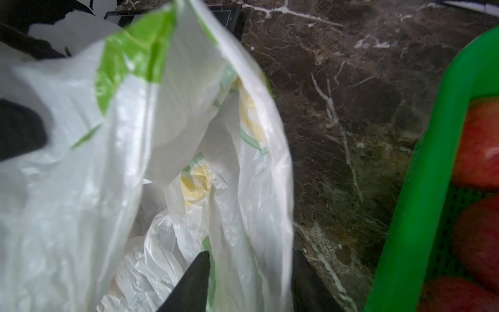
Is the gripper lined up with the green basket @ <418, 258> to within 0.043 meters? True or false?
false
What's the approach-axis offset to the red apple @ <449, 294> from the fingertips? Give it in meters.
0.011 meters
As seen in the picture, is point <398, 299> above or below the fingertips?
below
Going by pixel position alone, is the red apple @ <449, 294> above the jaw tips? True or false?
false
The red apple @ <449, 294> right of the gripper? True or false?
true
